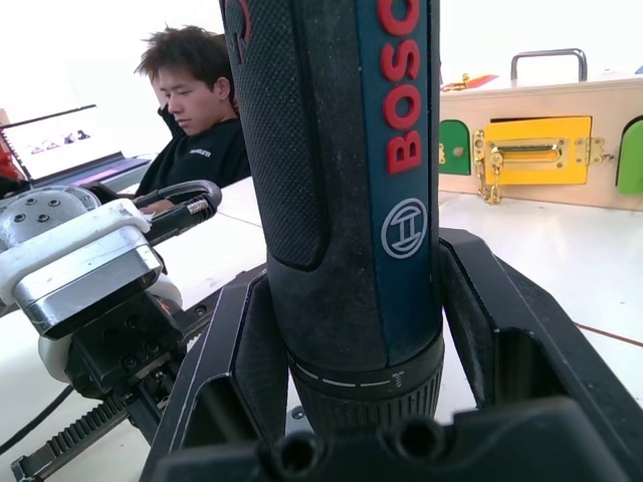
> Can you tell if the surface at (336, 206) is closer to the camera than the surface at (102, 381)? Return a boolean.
true
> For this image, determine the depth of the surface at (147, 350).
Approximately 6.2 inches.
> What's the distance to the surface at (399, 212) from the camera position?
It's 2.6 inches away.
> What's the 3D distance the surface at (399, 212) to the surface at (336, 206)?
Roughly 0.4 inches in a straight line.
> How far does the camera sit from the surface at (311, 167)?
2.4 inches or so.
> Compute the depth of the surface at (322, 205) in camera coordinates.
Close to 2.5 inches.
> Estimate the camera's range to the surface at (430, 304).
It's about 3.1 inches away.
